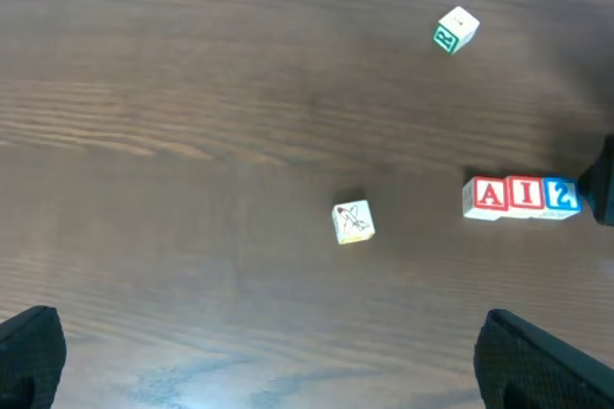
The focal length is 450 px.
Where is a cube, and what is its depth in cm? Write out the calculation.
Pixel: (458, 25)
Edge pixels: (441, 18), (468, 40)
Apparent size = √((468 - 441)² + (40 - 18)²) = 35 px
Actual size ≈ 3.5 cm
Distance = focal length × actual size / apparent size = 450 × 3.5 / 35 = 45.0 cm
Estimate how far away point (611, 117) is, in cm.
44.3
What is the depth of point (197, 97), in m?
0.484
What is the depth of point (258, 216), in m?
0.434
